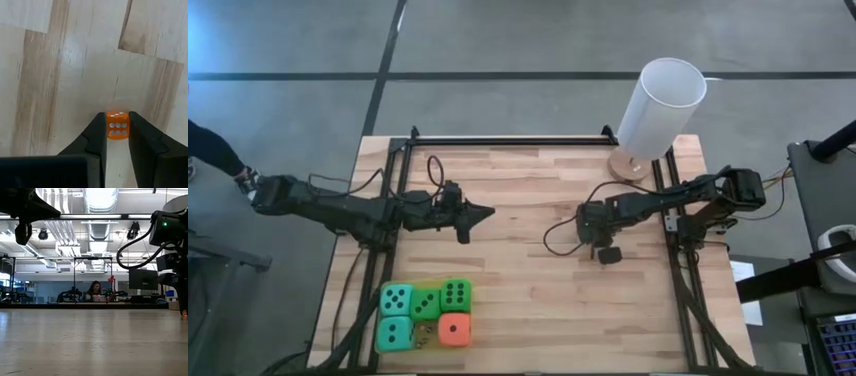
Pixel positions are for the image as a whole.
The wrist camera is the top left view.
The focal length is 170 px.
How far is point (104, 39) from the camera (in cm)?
10.4
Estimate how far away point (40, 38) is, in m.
0.102
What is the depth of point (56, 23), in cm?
10.1
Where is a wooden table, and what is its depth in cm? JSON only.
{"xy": [43, 62], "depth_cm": 10.4}
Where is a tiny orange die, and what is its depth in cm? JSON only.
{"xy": [118, 125], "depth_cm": 10.1}
